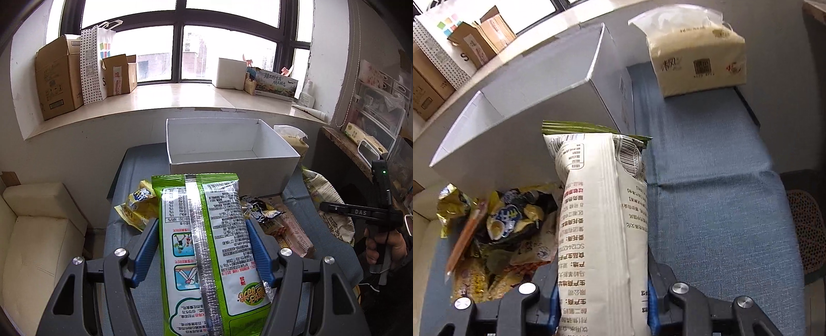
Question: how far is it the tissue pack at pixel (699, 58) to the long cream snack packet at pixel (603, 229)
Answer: 10.4 inches

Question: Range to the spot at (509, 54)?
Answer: 18.2 inches

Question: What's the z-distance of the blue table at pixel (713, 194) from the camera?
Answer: 7.8 inches

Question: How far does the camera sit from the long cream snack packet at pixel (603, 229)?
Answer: 3.4 inches

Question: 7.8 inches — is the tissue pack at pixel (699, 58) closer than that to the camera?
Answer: No

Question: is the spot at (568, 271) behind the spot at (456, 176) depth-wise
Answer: No

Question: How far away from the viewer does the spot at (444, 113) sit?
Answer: 19.4 inches

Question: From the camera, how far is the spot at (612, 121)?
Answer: 7.7 inches

